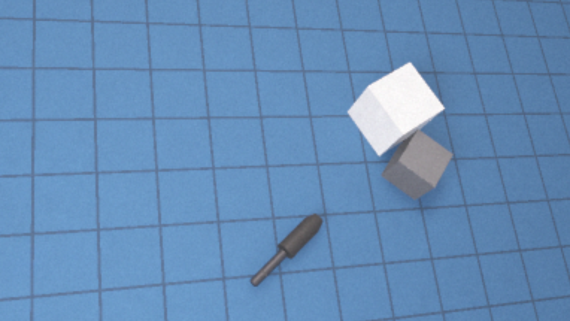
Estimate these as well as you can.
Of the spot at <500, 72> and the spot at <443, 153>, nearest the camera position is the spot at <443, 153>.
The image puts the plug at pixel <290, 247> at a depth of 35.1 centimeters.
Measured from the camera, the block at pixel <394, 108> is 37.5 centimeters away.
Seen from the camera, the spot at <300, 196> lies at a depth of 37.9 centimeters.
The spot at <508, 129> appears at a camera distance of 44.3 centimeters.
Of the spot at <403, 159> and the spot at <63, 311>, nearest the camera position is the spot at <63, 311>.
